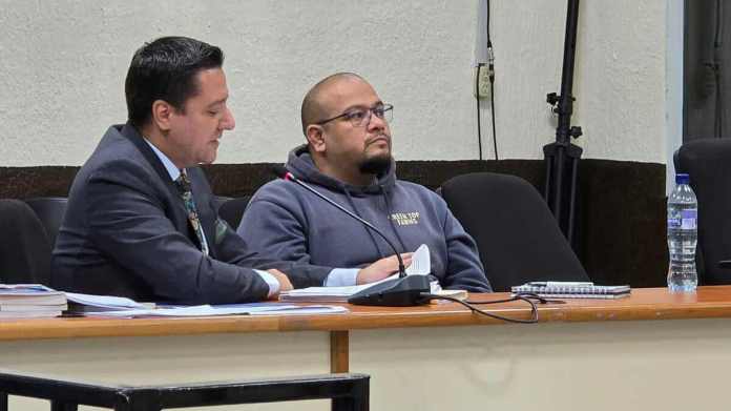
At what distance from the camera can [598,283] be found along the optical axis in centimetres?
824

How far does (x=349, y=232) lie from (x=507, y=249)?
0.61m

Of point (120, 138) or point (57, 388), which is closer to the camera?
point (57, 388)

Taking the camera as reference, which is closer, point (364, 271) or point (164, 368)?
point (164, 368)

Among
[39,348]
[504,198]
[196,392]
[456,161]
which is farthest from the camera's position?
[456,161]

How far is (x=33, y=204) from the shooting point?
5776mm

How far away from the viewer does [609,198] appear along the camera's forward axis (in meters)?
8.15

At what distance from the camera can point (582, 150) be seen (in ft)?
27.0

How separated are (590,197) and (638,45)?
67 centimetres

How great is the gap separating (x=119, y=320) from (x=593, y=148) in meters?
4.84

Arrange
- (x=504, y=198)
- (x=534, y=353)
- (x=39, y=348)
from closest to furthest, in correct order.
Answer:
(x=39, y=348)
(x=534, y=353)
(x=504, y=198)

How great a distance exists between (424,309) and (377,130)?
2120 millimetres

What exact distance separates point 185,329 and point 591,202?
192 inches

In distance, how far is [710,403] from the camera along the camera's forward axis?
4289 mm

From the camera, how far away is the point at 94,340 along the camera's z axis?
3.50m

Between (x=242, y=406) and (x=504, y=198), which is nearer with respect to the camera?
(x=242, y=406)

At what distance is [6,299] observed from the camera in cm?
371

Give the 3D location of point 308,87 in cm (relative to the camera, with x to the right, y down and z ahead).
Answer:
(-19, -38, 759)

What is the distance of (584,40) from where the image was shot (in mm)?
8275

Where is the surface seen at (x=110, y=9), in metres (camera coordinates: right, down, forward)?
(-0.77, -0.59, 7.09)

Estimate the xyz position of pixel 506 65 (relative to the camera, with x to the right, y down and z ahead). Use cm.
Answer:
(50, -49, 820)

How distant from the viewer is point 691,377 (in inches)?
168

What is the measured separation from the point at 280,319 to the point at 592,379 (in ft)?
2.32
